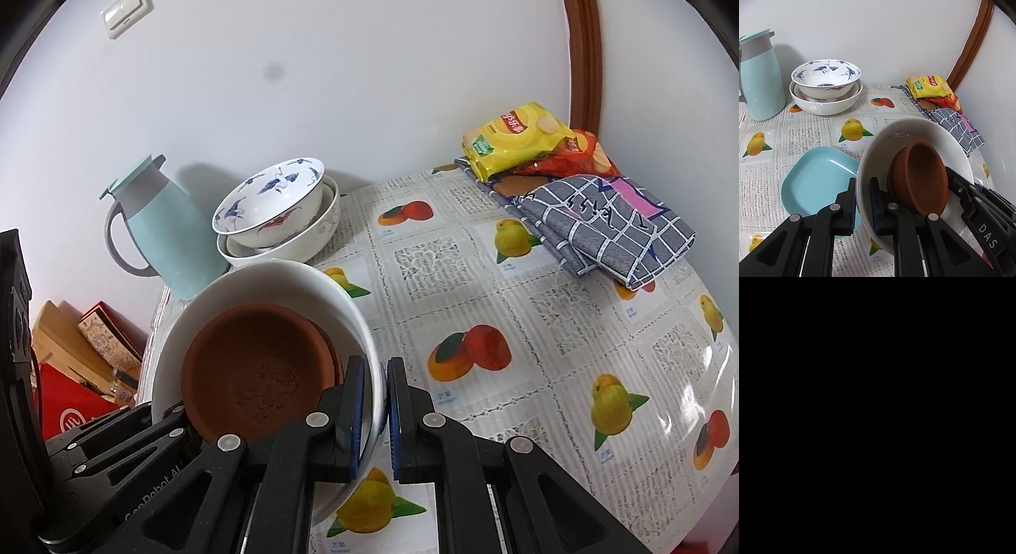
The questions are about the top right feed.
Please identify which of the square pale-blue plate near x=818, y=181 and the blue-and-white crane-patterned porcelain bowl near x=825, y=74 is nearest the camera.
the square pale-blue plate
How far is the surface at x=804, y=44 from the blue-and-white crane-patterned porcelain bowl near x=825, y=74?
0.125 metres
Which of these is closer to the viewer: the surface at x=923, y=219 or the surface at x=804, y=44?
the surface at x=923, y=219
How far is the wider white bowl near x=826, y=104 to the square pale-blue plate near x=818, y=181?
0.154 metres
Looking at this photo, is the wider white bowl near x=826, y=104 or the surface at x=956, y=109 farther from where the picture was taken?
the surface at x=956, y=109
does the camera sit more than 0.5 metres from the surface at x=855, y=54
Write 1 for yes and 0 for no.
0
